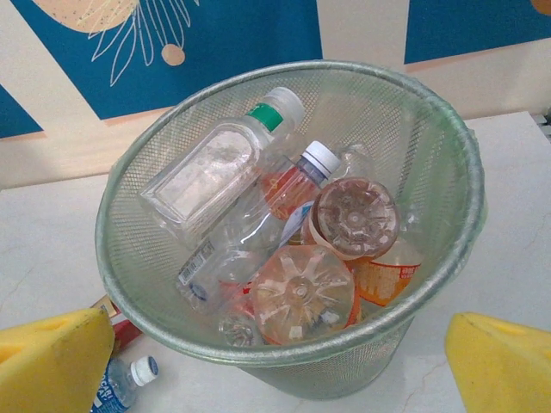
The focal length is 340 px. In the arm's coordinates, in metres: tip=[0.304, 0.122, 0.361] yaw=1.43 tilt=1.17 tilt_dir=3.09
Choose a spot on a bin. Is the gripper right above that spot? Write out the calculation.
Bin: pixel (461, 172)
Going straight down, the gripper lands: below the image
Error right in the image ≈ 0.099 m
Error up in the image ≈ 0.115 m
Image right, in the arm's axes = (cos(yaw), sin(yaw)) = (cos(1.43), sin(1.43)) = (0.140, 0.990)
Image up, in the arm's axes = (-sin(yaw), cos(yaw)) = (-0.990, 0.140)
Move = error right · image right + error up · image up = 0.099 · (0.140, 0.990) + 0.115 · (-0.990, 0.140) = (-0.100, 0.114) m
Target = tip + move = (0.304, 0.122) + (-0.100, 0.114) = (0.204, 0.236) m
Distance to move = √((-0.100)² + 0.114²) = 0.152 m
Lined up (within 0.02 m)? 0.152 ≥ 0.02, so no
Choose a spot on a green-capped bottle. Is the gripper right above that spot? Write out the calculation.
Green-capped bottle: pixel (215, 163)
Going straight down, the gripper lands: below the image
Error right in the image ≈ -0.066 m
Error up in the image ≈ 0.160 m
Image right, in the arm's axes = (cos(yaw), sin(yaw)) = (cos(1.43), sin(1.43)) = (0.140, 0.990)
Image up, in the arm's axes = (-sin(yaw), cos(yaw)) = (-0.990, 0.140)
Move = error right · image right + error up · image up = -0.066 · (0.140, 0.990) + 0.160 · (-0.990, 0.140) = (-0.168, -0.043) m
Target = tip + move = (0.304, 0.122) + (-0.168, -0.043) = (0.136, 0.079) m
Distance to move = √((-0.168)² + (-0.043)²) = 0.173 m
Lined up (within 0.02 m)? 0.173 ≥ 0.02, so no
